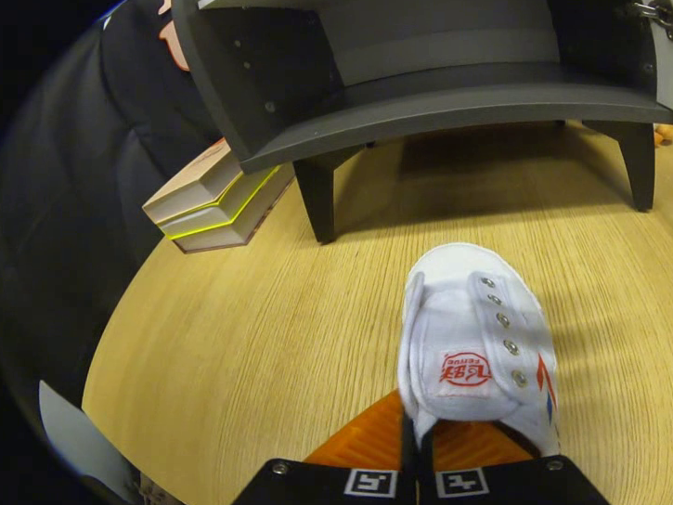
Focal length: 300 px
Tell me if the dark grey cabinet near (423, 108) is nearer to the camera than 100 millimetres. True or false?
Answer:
false
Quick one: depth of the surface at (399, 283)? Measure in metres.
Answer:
0.239 metres
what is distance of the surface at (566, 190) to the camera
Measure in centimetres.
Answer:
23.9 centimetres
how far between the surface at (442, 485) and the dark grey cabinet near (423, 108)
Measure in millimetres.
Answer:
245 millimetres
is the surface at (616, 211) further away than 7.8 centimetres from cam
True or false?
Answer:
true
